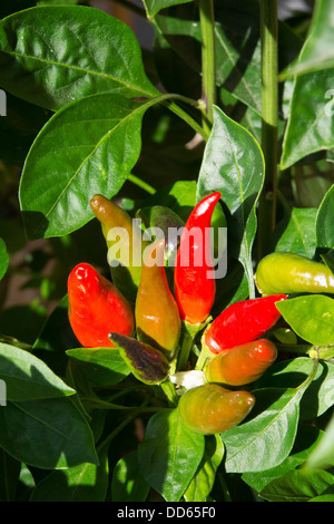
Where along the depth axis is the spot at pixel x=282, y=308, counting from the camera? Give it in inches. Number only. 12
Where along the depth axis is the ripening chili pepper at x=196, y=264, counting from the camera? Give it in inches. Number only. 12
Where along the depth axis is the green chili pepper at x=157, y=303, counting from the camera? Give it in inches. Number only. 12
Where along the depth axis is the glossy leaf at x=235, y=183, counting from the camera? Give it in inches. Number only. 13
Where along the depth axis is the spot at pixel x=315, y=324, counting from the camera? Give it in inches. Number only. 12
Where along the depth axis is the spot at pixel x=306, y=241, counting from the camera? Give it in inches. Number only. 14
